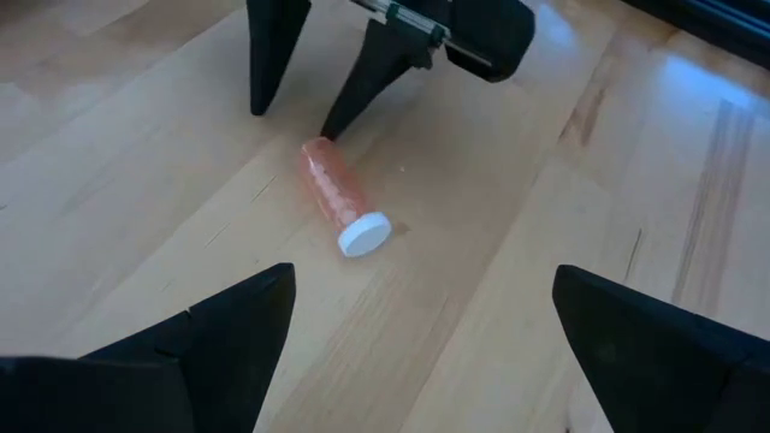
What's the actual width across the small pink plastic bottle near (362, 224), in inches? 0.9 inches
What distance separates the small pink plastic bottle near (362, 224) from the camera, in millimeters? 190 millimeters
